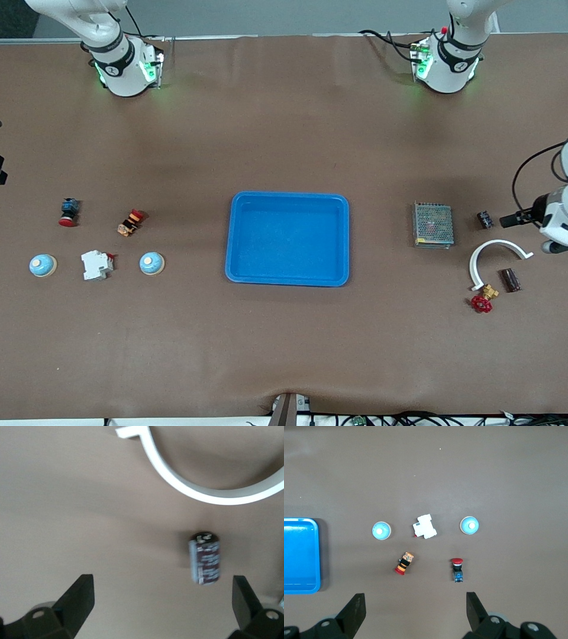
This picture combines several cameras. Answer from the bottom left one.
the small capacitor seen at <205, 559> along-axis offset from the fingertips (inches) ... 2.6
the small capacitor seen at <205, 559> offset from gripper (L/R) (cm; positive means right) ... 3.8
